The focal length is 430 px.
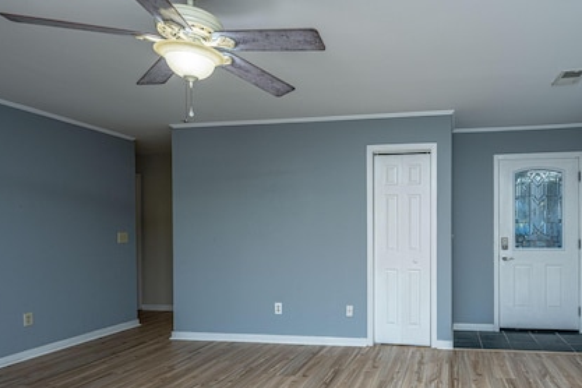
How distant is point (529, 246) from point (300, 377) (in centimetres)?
324

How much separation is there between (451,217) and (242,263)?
240 centimetres

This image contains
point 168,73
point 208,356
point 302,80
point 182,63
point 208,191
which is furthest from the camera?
point 208,191

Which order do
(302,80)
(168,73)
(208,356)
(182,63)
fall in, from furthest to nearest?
(208,356) → (302,80) → (168,73) → (182,63)

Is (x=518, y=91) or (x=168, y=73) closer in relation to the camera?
(x=168, y=73)

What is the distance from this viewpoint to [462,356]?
155 inches

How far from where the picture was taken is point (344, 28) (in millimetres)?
2627

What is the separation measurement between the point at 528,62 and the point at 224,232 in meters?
3.41

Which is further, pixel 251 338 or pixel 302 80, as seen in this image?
pixel 251 338

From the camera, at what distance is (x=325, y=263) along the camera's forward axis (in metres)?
4.63

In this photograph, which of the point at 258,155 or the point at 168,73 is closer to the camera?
the point at 168,73

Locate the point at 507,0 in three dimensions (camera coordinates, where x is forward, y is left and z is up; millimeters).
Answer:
(2248, -1129, 998)

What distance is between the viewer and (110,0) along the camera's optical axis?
2.43 m

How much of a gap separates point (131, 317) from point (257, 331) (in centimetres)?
192

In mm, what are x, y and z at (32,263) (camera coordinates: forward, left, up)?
(4471, 2557, -706)

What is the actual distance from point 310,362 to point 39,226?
3057 mm

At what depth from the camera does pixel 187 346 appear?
4.63 meters

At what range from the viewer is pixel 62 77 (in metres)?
3.64

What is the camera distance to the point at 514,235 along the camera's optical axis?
498 cm

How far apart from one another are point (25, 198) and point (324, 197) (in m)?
2.97

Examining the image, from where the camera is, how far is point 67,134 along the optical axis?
4.99 meters

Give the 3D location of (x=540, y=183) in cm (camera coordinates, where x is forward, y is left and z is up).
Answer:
(496, -299, 12)

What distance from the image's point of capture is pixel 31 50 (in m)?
3.12
